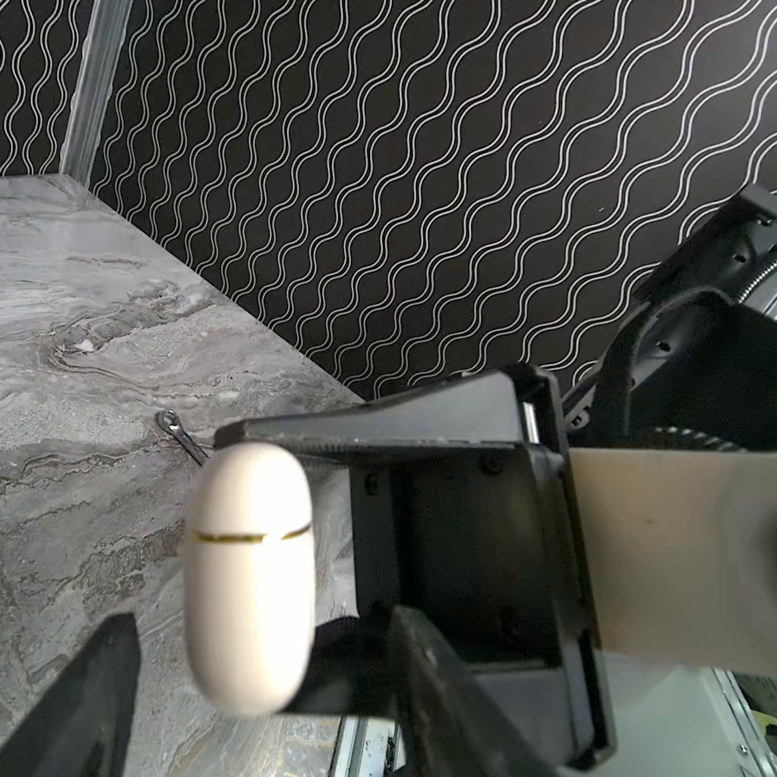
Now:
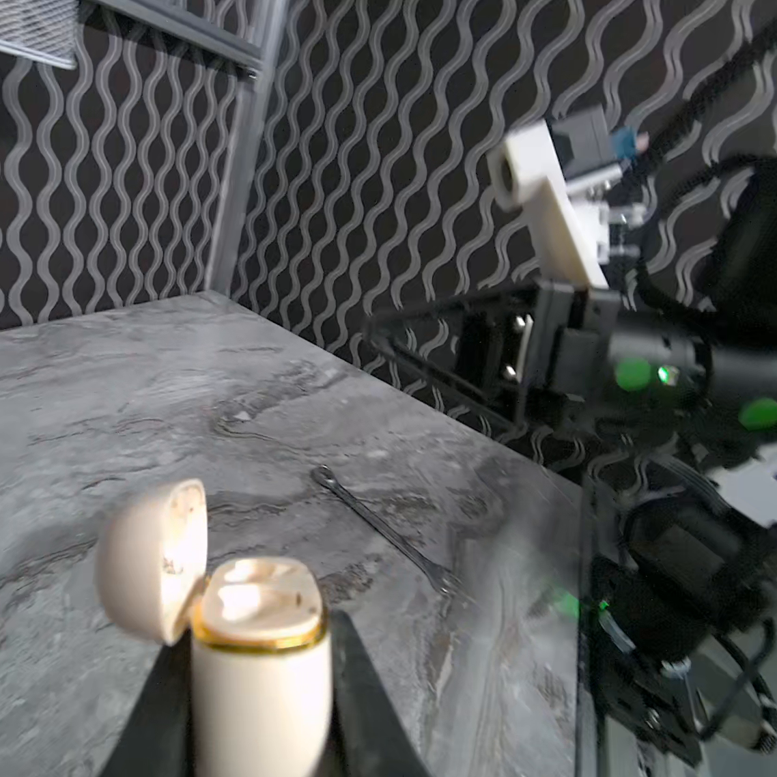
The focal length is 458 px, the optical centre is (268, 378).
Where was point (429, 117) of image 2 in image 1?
[328, 27]
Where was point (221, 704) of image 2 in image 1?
moved
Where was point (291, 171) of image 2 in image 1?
[171, 47]
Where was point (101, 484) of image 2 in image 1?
out of view
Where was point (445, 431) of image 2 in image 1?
[299, 372]
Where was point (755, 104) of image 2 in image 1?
[608, 111]
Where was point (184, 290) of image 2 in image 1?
[30, 169]
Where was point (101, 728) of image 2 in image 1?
out of view
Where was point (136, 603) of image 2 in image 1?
moved
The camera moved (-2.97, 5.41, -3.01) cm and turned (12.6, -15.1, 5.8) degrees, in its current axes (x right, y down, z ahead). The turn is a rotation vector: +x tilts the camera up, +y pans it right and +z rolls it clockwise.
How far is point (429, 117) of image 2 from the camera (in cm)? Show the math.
In image 1: (328, 27)
Lens distortion: small, but non-square pixels can throw off triangulation
Depth by eye: about 69.4 cm
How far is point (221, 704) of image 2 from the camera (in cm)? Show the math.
In image 1: it moved, so can't triangulate
Depth by eye: about 6.3 cm
